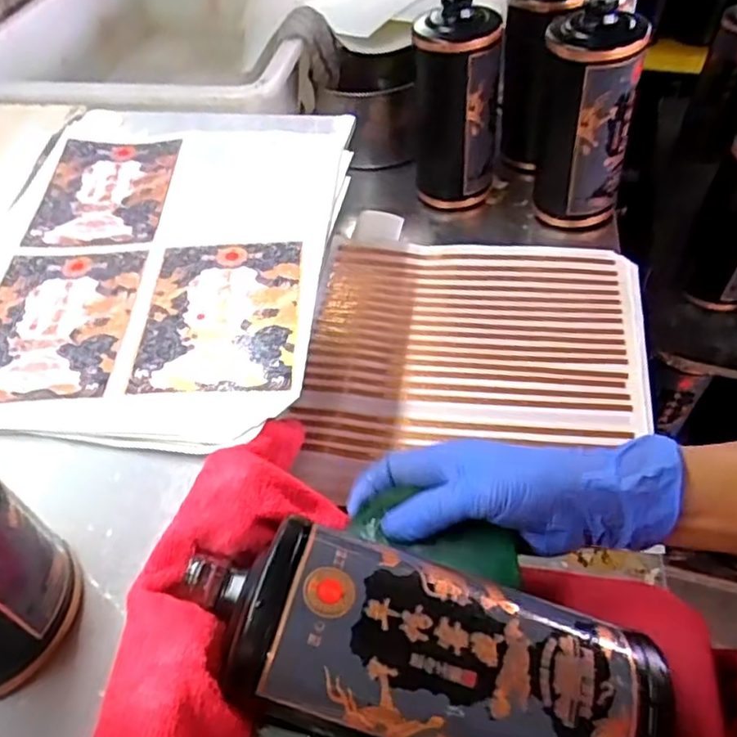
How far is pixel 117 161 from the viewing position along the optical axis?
526 mm

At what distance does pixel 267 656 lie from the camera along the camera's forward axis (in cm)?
24.5

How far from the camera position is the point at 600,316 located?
54.8cm

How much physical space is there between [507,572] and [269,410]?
148mm

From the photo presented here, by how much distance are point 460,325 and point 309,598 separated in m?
0.359

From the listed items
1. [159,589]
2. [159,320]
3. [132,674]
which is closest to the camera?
[132,674]

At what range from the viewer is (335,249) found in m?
0.629

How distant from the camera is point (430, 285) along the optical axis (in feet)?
1.951

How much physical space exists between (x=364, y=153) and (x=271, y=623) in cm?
59.0

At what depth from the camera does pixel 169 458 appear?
0.332 meters

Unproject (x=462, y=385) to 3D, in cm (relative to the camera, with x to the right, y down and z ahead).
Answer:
(7.4, 1.4, 51.0)

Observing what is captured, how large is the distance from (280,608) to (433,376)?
0.293 m

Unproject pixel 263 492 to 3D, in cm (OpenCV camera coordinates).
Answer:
(-4.9, 5.8, 29.6)

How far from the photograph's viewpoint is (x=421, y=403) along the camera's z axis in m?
0.498

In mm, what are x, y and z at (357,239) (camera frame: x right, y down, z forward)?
(-12, -126, 636)

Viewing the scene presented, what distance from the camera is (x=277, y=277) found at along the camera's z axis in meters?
0.420

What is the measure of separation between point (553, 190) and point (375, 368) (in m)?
0.501

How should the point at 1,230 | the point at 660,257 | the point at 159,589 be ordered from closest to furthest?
the point at 159,589, the point at 1,230, the point at 660,257

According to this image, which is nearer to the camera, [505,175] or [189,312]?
[189,312]

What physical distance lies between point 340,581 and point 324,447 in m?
0.232

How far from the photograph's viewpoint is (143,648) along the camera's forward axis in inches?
9.49

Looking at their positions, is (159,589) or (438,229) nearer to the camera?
(159,589)

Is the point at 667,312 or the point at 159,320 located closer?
the point at 159,320
